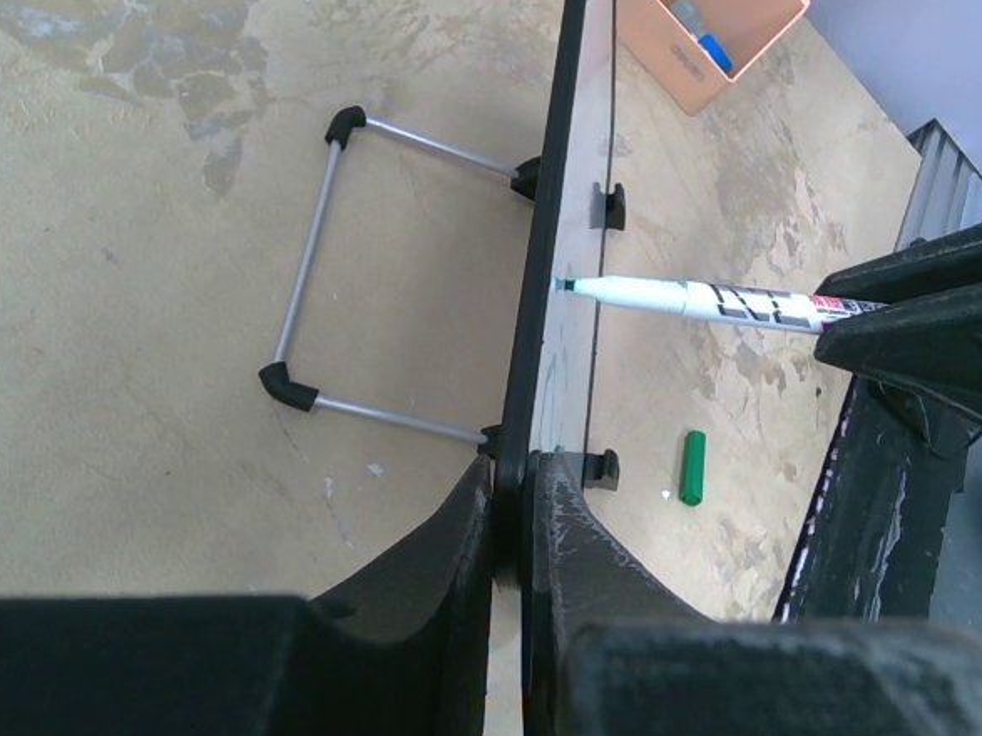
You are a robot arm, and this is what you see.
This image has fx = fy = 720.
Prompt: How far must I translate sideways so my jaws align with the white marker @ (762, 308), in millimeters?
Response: 60 mm right

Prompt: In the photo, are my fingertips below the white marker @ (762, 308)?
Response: yes

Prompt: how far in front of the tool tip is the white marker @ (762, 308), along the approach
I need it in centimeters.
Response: ~5.3 cm

